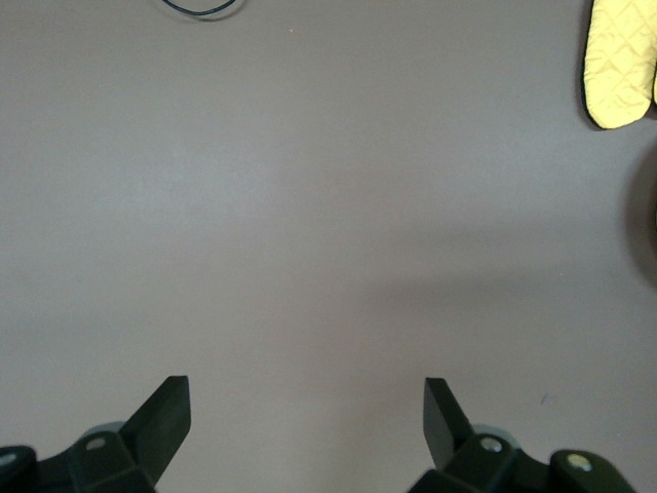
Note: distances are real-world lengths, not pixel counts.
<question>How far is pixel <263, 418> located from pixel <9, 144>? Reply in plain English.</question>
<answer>Close to 0.559 m.</answer>
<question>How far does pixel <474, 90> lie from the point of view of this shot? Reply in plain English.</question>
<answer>It's roughly 0.575 m from the lens.</answer>
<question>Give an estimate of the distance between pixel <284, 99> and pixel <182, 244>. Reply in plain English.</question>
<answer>About 0.264 m.</answer>
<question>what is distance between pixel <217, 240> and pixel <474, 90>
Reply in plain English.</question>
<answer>Around 0.438 m.</answer>
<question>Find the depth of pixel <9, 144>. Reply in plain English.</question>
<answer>Estimated at 0.578 m.</answer>
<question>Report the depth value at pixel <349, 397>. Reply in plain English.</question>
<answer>Maybe 0.626 m.</answer>
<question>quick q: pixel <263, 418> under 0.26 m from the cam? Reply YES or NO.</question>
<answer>NO</answer>
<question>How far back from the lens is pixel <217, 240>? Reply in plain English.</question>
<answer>Maybe 0.596 m.</answer>
